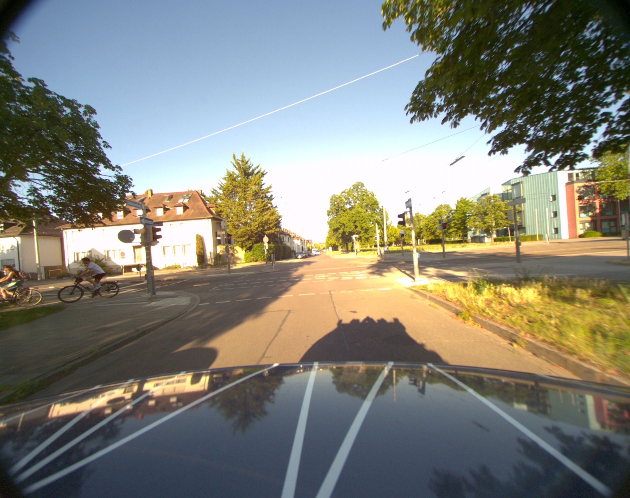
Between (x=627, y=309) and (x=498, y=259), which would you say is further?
(x=498, y=259)

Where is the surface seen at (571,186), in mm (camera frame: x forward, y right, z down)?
(41449, 47742, -12181)

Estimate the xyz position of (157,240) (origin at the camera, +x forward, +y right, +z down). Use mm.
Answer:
(8210, -5883, -418)

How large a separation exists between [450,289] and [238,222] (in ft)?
94.6

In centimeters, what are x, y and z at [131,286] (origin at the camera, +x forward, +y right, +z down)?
(1617, -1347, 252)

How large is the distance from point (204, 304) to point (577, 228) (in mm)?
62545

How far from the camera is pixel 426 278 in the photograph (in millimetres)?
10197

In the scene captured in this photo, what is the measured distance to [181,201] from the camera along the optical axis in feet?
122

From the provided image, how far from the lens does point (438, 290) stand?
7447mm

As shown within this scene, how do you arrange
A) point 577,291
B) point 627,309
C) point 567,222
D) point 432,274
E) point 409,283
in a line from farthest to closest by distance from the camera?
point 567,222 → point 432,274 → point 409,283 → point 577,291 → point 627,309

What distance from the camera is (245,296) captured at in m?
8.85

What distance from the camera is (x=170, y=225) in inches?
1305

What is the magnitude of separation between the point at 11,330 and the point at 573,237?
6702 centimetres

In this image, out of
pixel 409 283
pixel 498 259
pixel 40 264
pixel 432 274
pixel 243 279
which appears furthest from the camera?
pixel 40 264

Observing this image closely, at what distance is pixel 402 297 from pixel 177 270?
32.8 metres

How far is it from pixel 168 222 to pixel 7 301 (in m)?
27.5

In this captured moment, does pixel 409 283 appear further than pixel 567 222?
No

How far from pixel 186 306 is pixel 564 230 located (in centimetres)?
6314

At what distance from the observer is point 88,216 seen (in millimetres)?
9076

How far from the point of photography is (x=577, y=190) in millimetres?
41215

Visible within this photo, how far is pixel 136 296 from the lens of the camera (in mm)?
10976

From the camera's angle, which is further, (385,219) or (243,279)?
(385,219)

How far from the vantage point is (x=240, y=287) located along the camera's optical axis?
11.5 meters
